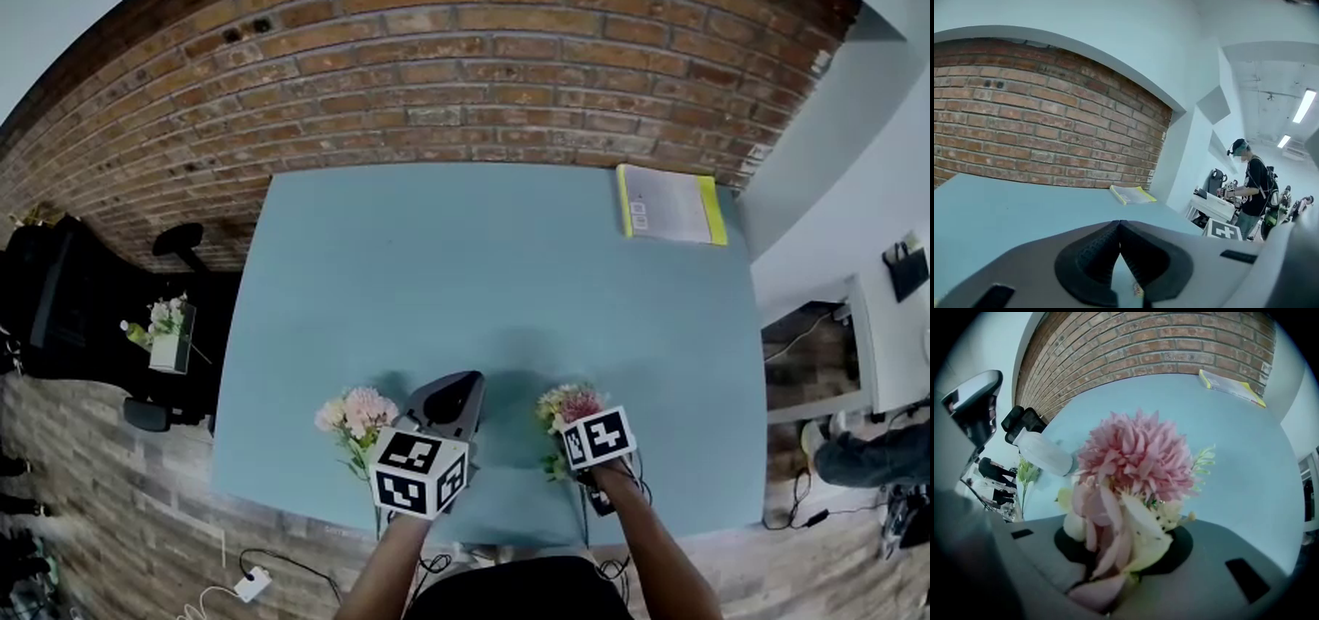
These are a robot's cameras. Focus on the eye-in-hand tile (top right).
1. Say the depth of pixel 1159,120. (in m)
0.816 m, roughly.
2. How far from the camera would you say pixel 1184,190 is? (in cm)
It's about 85.3 cm away.
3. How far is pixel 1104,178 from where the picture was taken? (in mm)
Roughly 665 mm.
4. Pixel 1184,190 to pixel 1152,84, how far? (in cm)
They're about 80.8 cm apart.
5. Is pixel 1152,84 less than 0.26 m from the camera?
No
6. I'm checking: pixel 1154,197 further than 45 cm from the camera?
Yes
